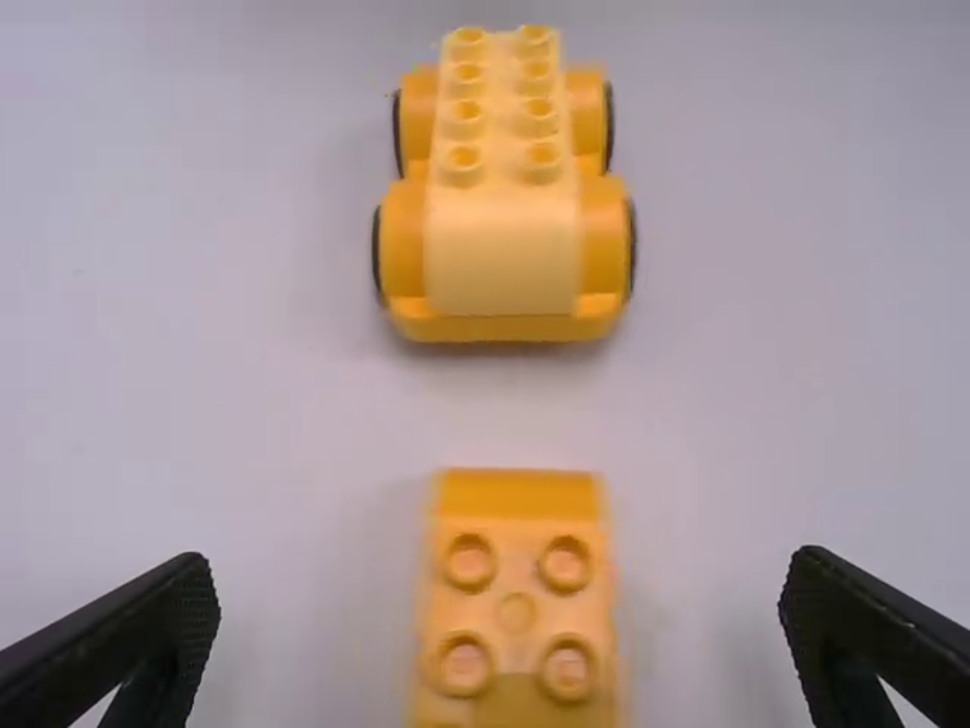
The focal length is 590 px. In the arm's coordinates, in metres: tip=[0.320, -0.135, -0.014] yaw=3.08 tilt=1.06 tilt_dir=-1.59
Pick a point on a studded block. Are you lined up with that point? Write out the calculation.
Studded block: at (516, 608)
Spot straight below the gripper: (501, 586)
Error right in the picture ≈ 0.002 m
Error up in the picture ≈ -0.003 m
Picture right, in the arm's axes = (cos(yaw), sin(yaw)) = (cos(3.08), sin(3.08)) = (-0.998, 0.062)
Picture up, in the arm's axes = (-sin(yaw), cos(yaw)) = (-0.062, -0.998)
Move = error right · picture right + error up · picture up = 0.002 · (-0.998, 0.062) + (-0.003) · (-0.062, -0.998) = (-0.002, 0.003) m
Target = tip + move = (0.320, -0.135) + (-0.002, 0.003) = (0.318, -0.132) m
Distance to move = √((-0.002)² + 0.003²) = 0.004 m
Lined up (within 0.02 m)? 0.004 < 0.02, so yes
